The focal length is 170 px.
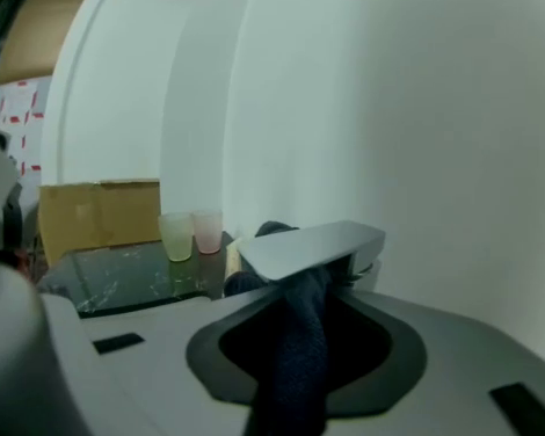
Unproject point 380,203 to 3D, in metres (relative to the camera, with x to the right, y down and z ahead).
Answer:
(0.110, -0.014, 0.156)

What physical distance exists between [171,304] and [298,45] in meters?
0.506

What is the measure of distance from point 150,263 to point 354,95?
1.639 feet

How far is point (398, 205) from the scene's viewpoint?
0.461 ft

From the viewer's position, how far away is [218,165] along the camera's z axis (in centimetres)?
57.7

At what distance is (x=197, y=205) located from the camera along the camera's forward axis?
1.909 ft

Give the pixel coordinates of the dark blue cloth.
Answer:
[292,361]

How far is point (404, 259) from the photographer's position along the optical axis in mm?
141

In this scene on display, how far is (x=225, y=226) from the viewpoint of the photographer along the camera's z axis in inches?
24.10

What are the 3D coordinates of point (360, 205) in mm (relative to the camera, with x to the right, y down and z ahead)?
(97, -13, 178)

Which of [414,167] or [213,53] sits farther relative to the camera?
[213,53]

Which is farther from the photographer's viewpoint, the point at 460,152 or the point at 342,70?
the point at 342,70

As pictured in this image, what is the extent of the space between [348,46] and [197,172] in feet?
1.734

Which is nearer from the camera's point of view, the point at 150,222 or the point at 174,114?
the point at 174,114

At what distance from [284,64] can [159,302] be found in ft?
1.590

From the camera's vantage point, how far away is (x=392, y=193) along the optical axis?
14.4 cm

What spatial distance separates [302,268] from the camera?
88 millimetres

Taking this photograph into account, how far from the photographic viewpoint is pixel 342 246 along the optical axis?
106mm
